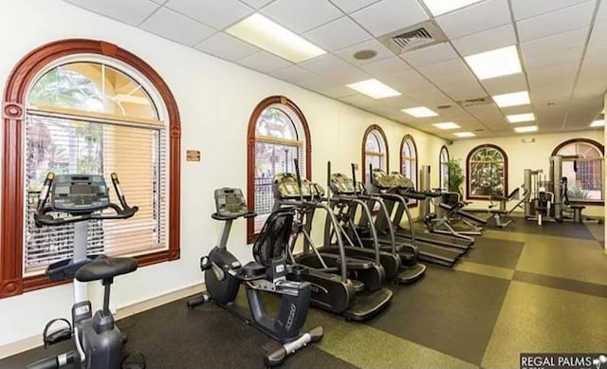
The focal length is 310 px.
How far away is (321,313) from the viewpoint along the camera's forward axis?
322cm

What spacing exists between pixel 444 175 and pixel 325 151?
7.84 m

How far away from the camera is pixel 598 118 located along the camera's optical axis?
26.0 ft

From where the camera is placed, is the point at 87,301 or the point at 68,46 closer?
the point at 87,301

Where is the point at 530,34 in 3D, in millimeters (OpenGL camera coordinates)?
(2441, 1610, -3371)

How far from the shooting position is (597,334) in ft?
8.95

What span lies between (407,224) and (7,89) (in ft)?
26.3

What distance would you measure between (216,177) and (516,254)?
5.25 meters

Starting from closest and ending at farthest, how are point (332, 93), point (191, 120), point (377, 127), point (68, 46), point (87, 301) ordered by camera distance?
point (87, 301) < point (68, 46) < point (191, 120) < point (332, 93) < point (377, 127)

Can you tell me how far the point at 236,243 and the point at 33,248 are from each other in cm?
214

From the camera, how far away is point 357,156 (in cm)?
670

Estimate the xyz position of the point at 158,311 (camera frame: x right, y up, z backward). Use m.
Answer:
(-1.50, -1.32, -3.25)

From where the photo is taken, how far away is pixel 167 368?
230 cm

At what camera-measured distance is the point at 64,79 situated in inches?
115

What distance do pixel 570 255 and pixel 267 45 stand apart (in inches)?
237

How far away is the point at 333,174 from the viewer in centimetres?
540

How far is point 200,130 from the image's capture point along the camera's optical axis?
12.6 feet

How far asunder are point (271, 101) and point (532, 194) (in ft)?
31.8

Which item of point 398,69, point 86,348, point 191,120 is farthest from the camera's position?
point 398,69

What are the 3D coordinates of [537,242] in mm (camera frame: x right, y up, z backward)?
(4853, -1201, -6512)

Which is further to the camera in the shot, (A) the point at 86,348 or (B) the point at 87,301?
(B) the point at 87,301

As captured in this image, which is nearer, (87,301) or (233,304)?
(87,301)

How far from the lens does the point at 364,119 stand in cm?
705
